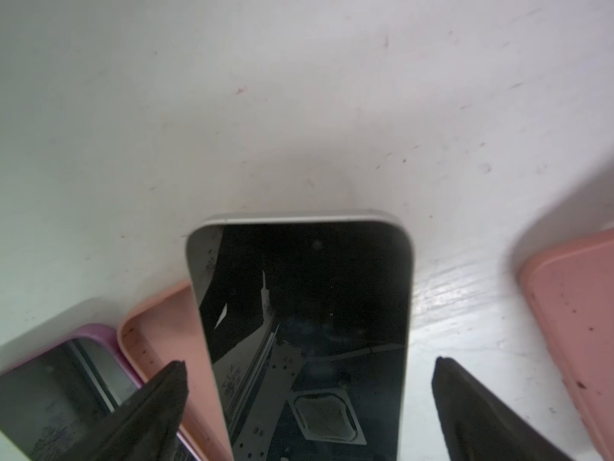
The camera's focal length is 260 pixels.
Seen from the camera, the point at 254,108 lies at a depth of 8.9 cm.
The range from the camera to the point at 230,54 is 8.5 cm.
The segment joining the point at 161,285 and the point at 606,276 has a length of 17.9 cm.
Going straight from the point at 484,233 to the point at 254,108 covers 9.5 cm.
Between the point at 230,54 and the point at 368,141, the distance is 5.3 cm.
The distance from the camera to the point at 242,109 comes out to 8.9 cm.
